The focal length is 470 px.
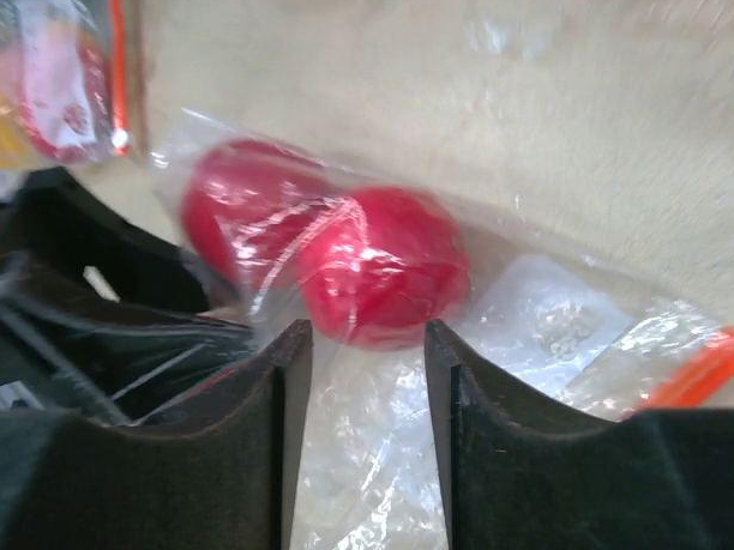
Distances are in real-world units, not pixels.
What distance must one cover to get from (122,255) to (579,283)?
0.715 ft

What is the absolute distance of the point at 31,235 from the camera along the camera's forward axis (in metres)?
0.204

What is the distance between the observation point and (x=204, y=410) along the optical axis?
0.078 metres

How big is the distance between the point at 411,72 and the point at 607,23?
0.308 feet

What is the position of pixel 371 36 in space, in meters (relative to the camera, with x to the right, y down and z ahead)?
(0.002, -0.134, 0.264)

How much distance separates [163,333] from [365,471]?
0.420 feet

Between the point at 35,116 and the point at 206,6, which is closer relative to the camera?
the point at 206,6

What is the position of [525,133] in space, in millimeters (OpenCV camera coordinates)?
(71, -63, 209)

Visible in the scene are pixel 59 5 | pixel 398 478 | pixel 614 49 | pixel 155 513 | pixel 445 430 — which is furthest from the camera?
pixel 59 5

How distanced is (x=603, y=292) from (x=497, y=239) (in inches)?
2.01

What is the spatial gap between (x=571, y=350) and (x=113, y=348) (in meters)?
0.199

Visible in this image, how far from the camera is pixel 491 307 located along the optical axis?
0.215 m

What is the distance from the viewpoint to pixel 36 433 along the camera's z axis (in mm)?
33

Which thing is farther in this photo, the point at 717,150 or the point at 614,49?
the point at 614,49

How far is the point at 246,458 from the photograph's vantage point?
0.069m

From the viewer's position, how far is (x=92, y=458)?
3.6 cm

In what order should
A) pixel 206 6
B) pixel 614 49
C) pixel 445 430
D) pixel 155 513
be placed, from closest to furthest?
pixel 155 513 → pixel 445 430 → pixel 614 49 → pixel 206 6

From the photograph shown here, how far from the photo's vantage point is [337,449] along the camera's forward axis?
266mm

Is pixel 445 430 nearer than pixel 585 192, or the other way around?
pixel 445 430

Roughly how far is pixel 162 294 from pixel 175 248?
28 mm

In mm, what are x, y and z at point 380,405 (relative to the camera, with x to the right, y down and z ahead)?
(7, 69, 250)

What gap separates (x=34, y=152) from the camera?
459 mm

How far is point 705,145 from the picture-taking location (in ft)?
0.553
